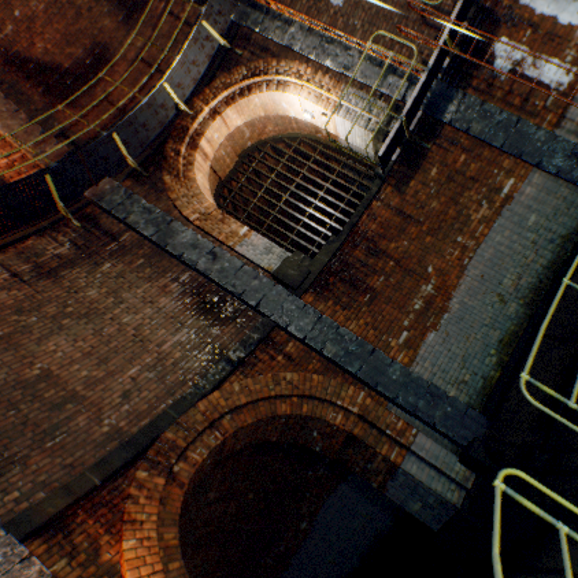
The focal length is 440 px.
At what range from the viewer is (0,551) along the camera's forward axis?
4.74 m

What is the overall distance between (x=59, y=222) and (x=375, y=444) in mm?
7671

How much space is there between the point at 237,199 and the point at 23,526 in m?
11.0

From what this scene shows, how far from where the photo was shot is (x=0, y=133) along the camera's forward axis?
10.5 m

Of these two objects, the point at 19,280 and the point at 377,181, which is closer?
the point at 19,280

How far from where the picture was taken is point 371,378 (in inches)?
302

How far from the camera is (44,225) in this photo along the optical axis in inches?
369

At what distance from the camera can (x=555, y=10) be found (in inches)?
298

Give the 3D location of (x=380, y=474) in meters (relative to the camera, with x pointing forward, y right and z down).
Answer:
(7.39, 1.59, 3.17)

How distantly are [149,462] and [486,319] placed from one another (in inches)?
248

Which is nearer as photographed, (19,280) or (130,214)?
(19,280)

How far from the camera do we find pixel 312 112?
1042 cm

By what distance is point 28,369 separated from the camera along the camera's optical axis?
7.06m

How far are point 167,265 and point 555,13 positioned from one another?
8.81m

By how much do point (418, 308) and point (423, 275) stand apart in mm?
714

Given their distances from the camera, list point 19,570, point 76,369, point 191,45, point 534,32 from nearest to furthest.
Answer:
point 19,570, point 76,369, point 534,32, point 191,45

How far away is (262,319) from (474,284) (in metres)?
4.25

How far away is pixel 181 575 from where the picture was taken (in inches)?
210

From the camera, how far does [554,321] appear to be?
7.62 metres

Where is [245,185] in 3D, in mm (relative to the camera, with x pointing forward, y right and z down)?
(13108, -1192, -3051)

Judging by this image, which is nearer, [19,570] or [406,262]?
[19,570]

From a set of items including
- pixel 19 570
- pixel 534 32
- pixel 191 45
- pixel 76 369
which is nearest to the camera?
pixel 19 570

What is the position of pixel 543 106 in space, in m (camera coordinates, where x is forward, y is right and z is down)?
(8.07, 5.00, -3.59)
